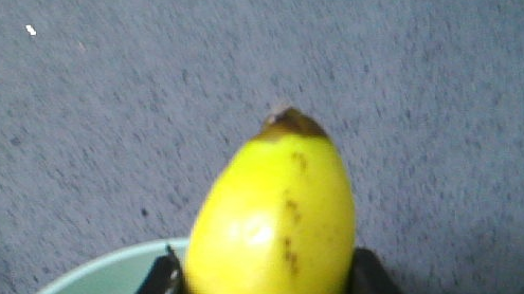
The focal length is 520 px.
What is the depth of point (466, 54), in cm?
36.0
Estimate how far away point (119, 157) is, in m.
0.36
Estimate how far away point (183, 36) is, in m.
0.41
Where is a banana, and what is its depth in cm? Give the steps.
Location: (267, 262)
Opposite edges: (187, 256), (348, 270)
Apparent size = √((348 - 187)² + (270 - 256)²) = 162 px
Actual size ≈ 3.0 cm
Distance from the camera = focal length · actual size / apparent size = 520 · 3.0 / 162 = 9.6 cm
